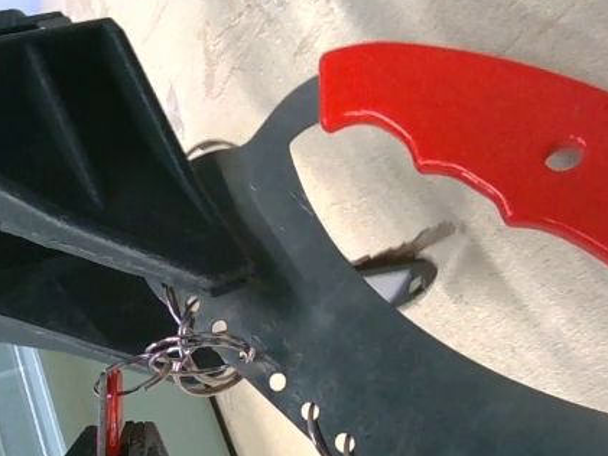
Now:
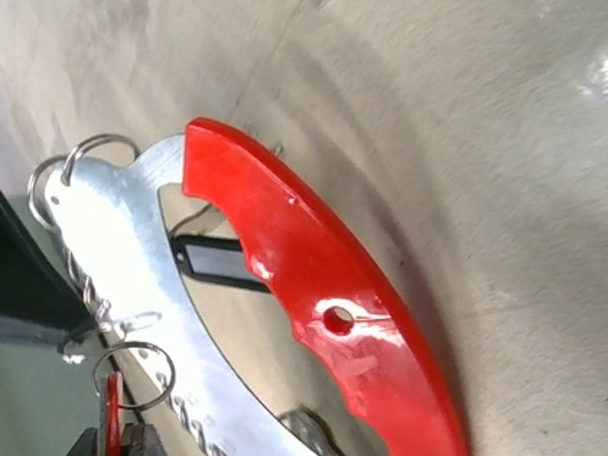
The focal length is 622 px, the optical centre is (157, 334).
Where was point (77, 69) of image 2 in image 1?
[217, 40]
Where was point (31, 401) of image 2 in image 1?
hidden
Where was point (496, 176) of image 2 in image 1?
out of view
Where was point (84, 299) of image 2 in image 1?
moved
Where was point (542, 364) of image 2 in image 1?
out of view
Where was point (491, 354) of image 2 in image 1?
out of view
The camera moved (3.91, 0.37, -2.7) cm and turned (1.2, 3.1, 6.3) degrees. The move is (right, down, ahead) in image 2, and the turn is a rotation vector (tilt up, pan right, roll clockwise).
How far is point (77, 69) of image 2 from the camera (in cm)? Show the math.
In image 1: (217, 40)
Lens distortion: small
Without the rotation = (217, 40) rotated by (-1.2, -3.1, -6.3) degrees = (151, 54)
Shift in x = 151 - 77 = 74 px
Pixels from centre = 151 - 157 = -6 px
Depth = (focal length · move right - pixels from centre · move ahead) / shift = (622 · 3.91 - (-6) · (-2.7)) / 74 = (2432.02 - 16.2) / 74 = 2415.82 / 74 = 32.6 cm
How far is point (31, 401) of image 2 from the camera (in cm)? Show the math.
In image 1: hidden, so can't triangulate
Depth by eye ≈ 42.0 cm
